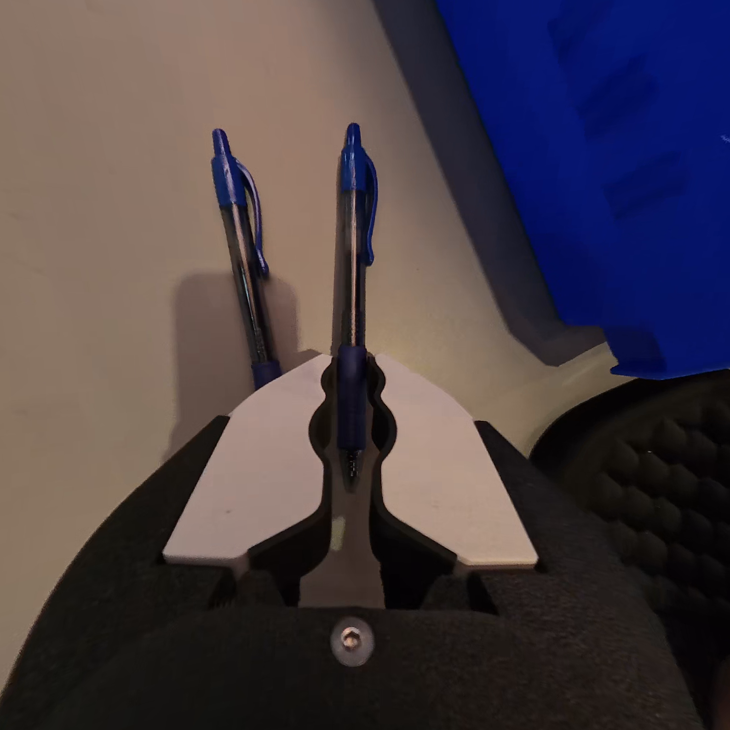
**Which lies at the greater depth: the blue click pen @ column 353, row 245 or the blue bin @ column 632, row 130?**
Probably the blue click pen.

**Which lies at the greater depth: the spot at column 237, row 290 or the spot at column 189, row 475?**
Probably the spot at column 237, row 290.

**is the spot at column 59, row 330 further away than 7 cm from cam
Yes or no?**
Yes

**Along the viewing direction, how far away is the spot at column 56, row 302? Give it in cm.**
The camera is 14.1 cm from the spot at column 56, row 302.

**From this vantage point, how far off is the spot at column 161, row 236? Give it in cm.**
Somewhere near 14.6 cm.

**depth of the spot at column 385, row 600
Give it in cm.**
Depth: 16.0 cm.

